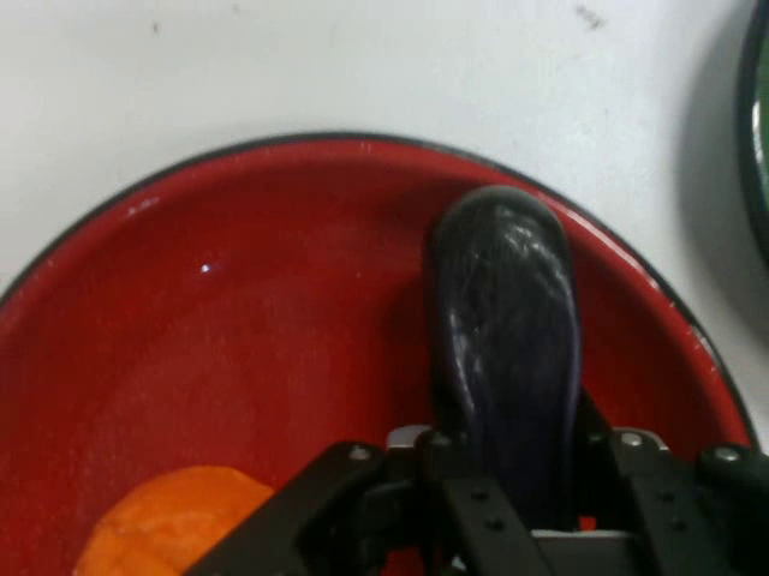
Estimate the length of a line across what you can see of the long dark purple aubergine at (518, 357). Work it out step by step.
True size ≈ 3.2 cm
Edge pixels: (434, 365), (579, 353)
Size in pixels = √((579 − 434)² + (365 − 353)²) = 145 px
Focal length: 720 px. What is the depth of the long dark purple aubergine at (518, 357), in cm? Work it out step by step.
Depth = focal length × true size ÷ size in pixels = 720 × 3.2 ÷ 145 = 15.9 cm
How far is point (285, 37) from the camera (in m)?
0.27
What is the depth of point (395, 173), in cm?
23.1
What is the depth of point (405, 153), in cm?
22.7
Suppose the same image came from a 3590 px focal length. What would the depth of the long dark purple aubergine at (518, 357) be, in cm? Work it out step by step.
Depth = focal length × true size ÷ size in pixels = 3590 × 3.2 ÷ 145 = 79.2 cm
